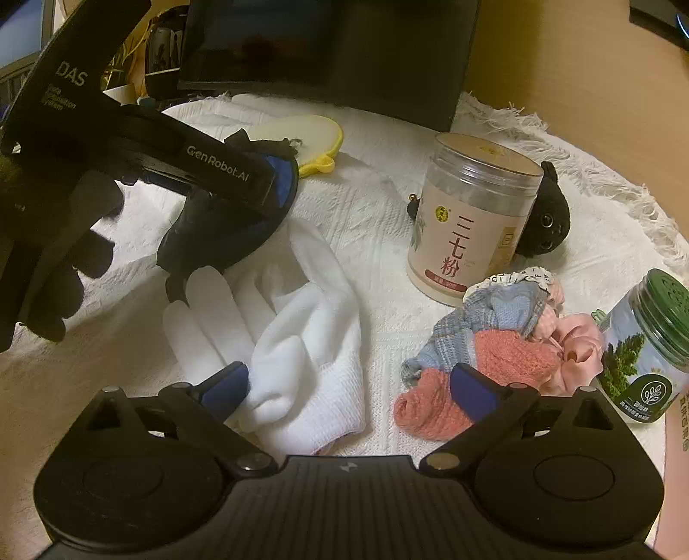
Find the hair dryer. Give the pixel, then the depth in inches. I can't spot any hair dryer.
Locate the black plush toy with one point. (547, 220)
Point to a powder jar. (470, 216)
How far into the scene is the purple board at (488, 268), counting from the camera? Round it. I can't answer that: there isn't a purple board in the photo.
